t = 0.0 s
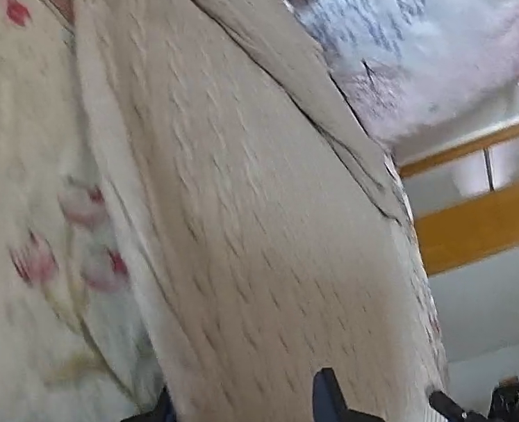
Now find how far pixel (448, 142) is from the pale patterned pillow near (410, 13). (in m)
0.574 m

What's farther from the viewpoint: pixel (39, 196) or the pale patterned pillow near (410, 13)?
The pale patterned pillow near (410, 13)

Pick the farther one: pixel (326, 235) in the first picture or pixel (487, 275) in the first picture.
Pixel (487, 275) in the first picture

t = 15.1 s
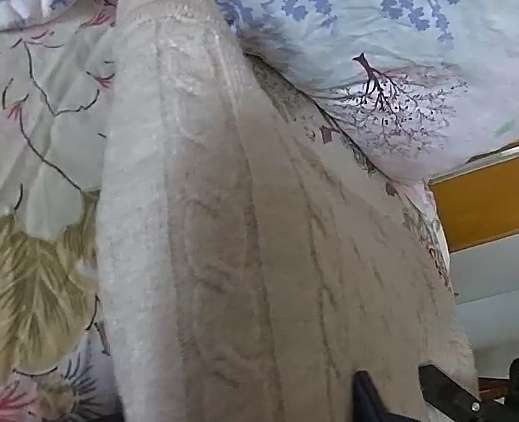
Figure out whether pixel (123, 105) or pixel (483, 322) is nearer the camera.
Pixel (123, 105)

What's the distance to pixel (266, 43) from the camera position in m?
0.222 m

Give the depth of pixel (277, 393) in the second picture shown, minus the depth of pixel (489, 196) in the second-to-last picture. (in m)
-1.776 m

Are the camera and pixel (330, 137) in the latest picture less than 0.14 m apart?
No

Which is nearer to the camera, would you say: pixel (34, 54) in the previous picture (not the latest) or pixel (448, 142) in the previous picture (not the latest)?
Pixel (34, 54) in the previous picture (not the latest)

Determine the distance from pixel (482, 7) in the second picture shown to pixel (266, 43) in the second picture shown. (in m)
0.128 m

